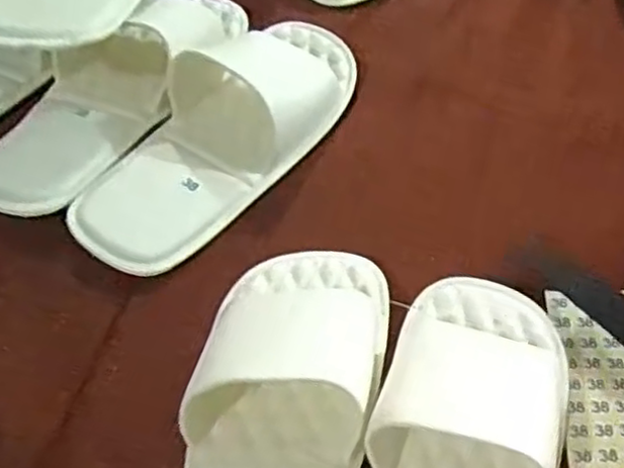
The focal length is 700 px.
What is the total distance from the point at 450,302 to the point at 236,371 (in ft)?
0.414

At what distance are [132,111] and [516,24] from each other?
31.4 centimetres

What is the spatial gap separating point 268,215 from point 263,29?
6.70 inches

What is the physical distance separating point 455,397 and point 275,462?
98mm

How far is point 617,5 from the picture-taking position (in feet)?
1.876

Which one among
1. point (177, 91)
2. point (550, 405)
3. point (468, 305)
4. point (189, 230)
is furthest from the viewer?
point (177, 91)

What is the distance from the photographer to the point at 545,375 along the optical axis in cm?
36.4

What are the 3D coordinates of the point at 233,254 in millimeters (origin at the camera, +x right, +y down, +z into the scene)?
(-47, 14, 472)

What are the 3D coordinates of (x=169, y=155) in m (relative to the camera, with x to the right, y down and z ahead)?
(-0.090, -0.051, 0.499)

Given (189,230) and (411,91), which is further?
(411,91)

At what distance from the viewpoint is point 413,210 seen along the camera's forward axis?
0.503 m

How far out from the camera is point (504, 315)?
39.5 cm

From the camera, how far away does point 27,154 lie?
0.501 meters

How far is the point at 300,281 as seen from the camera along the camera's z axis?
43.4cm

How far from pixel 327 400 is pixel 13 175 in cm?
25.1

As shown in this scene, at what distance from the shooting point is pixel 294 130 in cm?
49.1

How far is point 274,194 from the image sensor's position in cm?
49.1

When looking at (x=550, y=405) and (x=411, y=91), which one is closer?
(x=550, y=405)

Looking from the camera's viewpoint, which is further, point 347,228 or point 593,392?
point 347,228

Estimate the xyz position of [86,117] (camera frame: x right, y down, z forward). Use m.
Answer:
(-0.145, -0.076, 0.518)

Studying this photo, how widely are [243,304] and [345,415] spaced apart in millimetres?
90

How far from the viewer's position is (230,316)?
1.336 feet

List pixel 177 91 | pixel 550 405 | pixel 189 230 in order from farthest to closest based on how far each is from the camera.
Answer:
1. pixel 177 91
2. pixel 189 230
3. pixel 550 405
